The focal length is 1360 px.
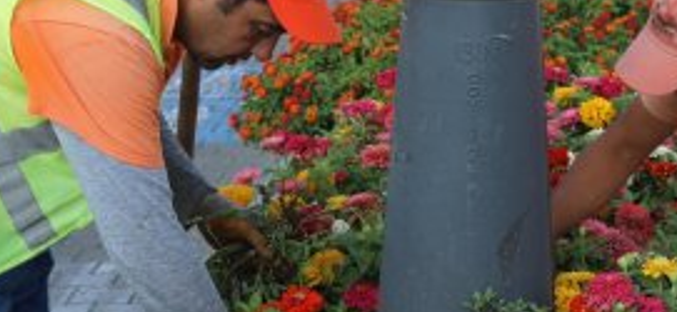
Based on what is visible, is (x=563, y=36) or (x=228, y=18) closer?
(x=228, y=18)

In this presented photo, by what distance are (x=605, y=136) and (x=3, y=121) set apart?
117 centimetres

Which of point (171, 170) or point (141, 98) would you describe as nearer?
point (141, 98)

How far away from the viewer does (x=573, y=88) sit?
404cm

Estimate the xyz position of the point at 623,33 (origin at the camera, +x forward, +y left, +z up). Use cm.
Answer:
(559, -118, 51)

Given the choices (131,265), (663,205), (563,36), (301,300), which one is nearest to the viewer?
(131,265)

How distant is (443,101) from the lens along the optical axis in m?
2.14

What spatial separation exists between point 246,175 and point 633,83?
1.23 m

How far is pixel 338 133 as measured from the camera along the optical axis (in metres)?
3.79

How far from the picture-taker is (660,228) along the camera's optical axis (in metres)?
3.01

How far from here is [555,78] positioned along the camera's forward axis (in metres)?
4.53

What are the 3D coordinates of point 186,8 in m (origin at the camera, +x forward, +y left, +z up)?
(2.25, 0.25, 0.24)

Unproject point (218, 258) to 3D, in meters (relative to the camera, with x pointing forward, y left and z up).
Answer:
(2.87, 0.25, -0.21)

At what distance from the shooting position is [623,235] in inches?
113

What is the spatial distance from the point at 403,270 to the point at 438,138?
25 cm

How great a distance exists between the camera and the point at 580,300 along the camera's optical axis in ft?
7.75

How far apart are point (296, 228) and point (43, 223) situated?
0.73 m

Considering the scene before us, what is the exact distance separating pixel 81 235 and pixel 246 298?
3.47m

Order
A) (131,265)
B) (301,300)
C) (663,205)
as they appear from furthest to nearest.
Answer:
1. (663,205)
2. (301,300)
3. (131,265)

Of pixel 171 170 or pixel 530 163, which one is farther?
pixel 171 170

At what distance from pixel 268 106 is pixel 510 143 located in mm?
2859

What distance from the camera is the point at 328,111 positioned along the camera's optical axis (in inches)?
188

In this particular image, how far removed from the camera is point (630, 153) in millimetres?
2669
